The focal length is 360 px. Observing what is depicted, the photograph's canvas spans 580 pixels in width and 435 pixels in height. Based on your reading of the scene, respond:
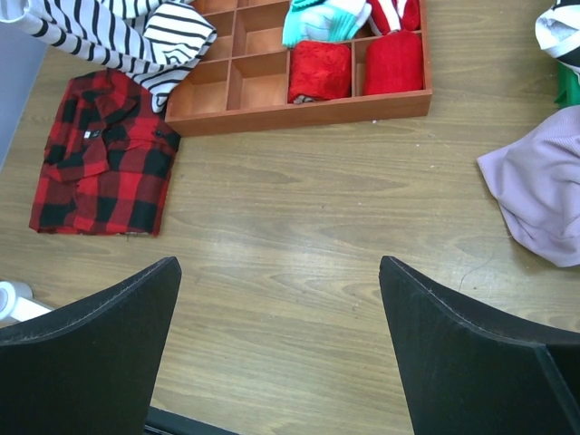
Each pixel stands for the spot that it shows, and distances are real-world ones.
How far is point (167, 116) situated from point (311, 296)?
1.023 feet

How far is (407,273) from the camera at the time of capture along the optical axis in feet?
0.389

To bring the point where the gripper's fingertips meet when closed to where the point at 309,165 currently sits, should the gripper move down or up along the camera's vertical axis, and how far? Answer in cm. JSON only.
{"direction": "up", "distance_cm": 9.1}

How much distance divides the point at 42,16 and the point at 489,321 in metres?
0.452

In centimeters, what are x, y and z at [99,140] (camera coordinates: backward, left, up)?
(-52.5, 28.8, 11.7)

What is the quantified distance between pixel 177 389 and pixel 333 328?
212 millimetres

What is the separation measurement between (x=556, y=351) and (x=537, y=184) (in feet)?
1.244

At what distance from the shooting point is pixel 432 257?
0.408m

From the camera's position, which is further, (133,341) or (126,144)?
(126,144)

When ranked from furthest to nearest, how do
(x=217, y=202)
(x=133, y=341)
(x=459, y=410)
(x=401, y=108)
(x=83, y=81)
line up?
1. (x=83, y=81)
2. (x=217, y=202)
3. (x=401, y=108)
4. (x=133, y=341)
5. (x=459, y=410)

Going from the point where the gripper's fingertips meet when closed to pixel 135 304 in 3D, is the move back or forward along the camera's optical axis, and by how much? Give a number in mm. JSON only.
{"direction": "back", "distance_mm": 41}

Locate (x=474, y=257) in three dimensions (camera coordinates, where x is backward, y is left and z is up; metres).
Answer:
(-0.397, -0.204, -0.043)

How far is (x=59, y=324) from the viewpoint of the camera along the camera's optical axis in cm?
8.1

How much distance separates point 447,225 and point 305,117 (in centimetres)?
22.1

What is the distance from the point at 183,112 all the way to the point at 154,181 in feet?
0.368

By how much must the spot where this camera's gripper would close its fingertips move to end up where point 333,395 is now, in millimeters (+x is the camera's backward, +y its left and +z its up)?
(-248, -53, -178)

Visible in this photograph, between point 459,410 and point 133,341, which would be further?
point 133,341

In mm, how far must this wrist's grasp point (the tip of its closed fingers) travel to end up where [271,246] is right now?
310

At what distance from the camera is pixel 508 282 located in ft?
1.256

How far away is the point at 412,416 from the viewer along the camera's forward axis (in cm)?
11.1

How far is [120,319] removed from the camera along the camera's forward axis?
0.325ft

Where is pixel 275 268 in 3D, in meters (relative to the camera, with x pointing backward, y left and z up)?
(-0.450, 0.022, -0.062)

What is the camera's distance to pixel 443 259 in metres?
0.404

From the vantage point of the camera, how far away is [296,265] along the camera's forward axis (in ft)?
1.456

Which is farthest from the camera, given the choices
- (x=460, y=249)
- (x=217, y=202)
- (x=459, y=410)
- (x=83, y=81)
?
(x=83, y=81)

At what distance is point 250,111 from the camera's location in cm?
46.0

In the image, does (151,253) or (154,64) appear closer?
(154,64)
